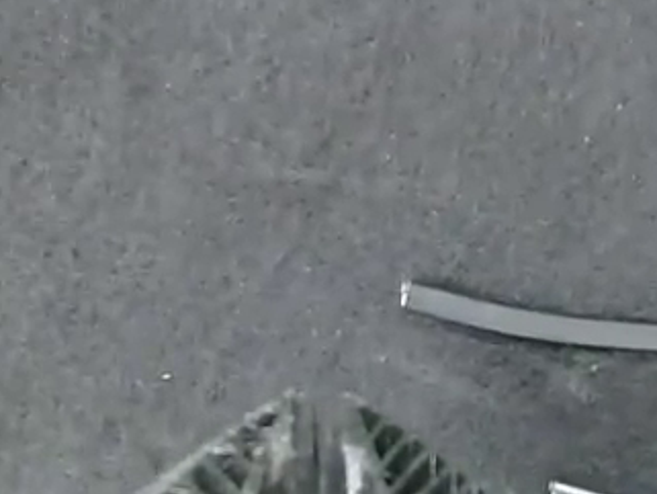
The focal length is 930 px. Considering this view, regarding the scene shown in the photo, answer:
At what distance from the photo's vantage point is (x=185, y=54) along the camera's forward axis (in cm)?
16.2

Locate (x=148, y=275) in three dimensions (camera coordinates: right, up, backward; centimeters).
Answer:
(-3.2, -0.5, -16.6)

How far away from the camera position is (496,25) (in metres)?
0.158

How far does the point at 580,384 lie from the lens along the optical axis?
0.529 ft

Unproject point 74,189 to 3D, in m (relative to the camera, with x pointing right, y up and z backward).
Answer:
(-0.044, 0.010, -0.166)

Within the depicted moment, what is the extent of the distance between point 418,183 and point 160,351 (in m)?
0.054

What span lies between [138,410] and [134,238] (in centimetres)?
3.1

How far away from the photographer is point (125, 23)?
0.533ft

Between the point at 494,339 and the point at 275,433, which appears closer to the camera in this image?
the point at 275,433

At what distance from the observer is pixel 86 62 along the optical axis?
0.164 m

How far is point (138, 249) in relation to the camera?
0.165 metres

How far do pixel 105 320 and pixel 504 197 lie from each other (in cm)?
7.3

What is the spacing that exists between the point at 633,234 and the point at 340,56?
59 mm

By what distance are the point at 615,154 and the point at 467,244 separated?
0.029 metres

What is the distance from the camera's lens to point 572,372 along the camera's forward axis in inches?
6.34

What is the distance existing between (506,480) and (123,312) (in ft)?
0.245

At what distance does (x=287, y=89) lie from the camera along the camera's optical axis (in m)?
0.161

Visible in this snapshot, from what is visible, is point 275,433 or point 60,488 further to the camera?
point 60,488

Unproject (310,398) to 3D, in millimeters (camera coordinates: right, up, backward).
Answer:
(-3, -27, -165)

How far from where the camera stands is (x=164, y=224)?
16.5cm
